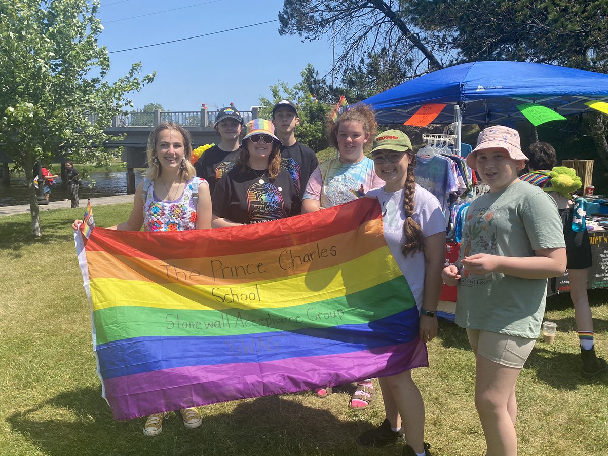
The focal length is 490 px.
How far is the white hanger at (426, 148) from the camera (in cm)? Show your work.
Endpoints: (428, 137), (428, 157)
Real span ≈ 21.5 cm
Apparent span = 157 − 137 = 20 px
Distance from the camera = focal length × real span ÷ apparent span = 490 × 21.5 ÷ 20 = 526.8 cm
